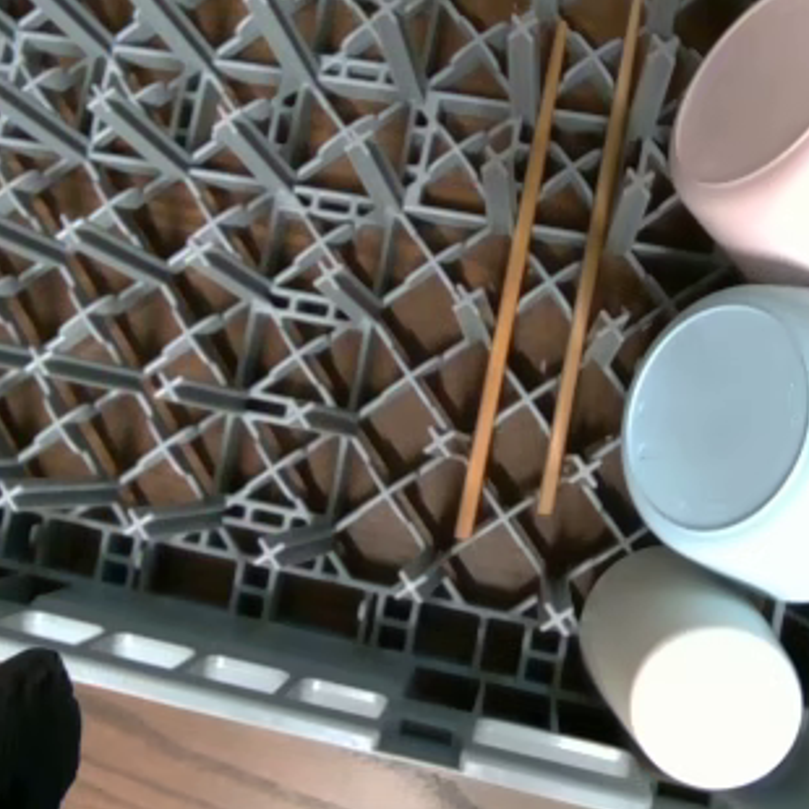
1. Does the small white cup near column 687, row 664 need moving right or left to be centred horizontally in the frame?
left
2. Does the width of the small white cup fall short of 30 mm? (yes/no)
no
